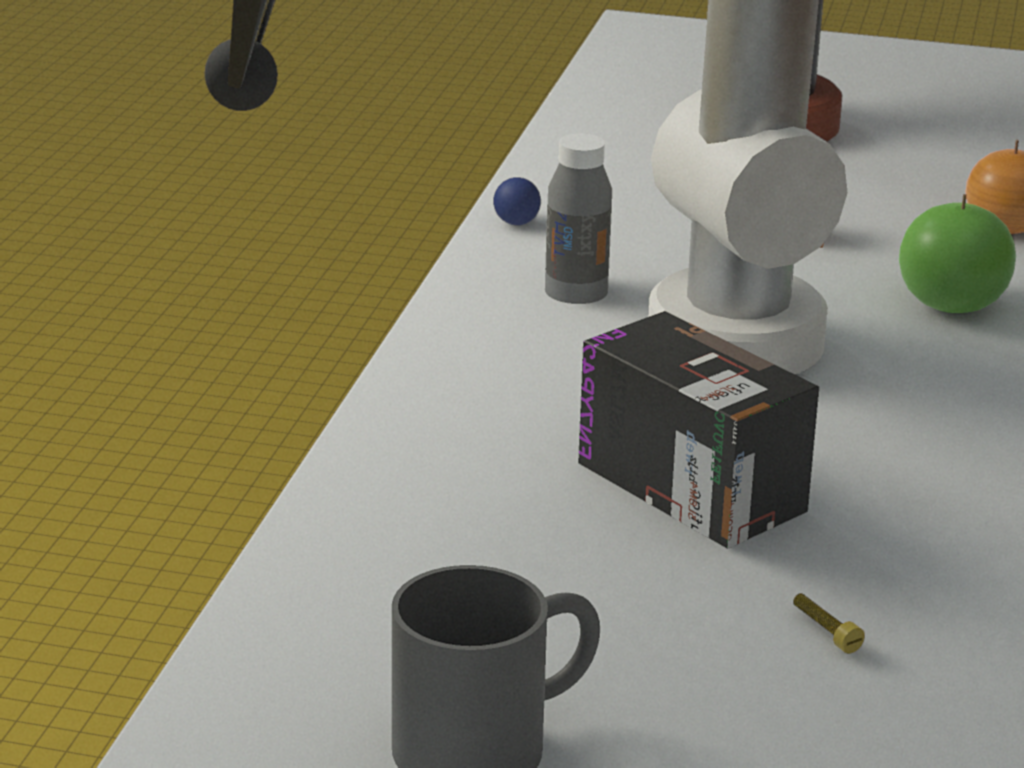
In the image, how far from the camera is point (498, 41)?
163.40 inches

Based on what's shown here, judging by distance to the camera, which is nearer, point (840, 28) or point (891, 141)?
point (891, 141)

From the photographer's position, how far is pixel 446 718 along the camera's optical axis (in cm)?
107.3

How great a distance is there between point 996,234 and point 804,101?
7.59 inches

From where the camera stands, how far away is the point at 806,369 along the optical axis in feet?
4.88

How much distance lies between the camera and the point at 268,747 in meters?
1.12

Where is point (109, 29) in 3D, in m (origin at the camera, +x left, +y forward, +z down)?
(0.714, 4.161, -0.629)

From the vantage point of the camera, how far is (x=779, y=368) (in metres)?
1.31

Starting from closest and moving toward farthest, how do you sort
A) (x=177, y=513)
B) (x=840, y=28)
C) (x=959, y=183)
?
(x=959, y=183), (x=177, y=513), (x=840, y=28)

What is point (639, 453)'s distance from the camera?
52.21 inches

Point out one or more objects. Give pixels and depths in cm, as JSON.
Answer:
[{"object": "ball", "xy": [517, 201], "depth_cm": 166.0}, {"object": "mug", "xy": [477, 683], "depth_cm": 106.3}]

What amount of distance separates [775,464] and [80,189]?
2.38 metres

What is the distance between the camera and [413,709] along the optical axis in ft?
3.55

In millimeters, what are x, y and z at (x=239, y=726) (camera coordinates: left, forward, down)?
(132, 1135, 166)

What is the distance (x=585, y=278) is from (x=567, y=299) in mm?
20

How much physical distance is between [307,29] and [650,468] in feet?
9.76

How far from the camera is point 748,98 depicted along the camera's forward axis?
1.41 metres
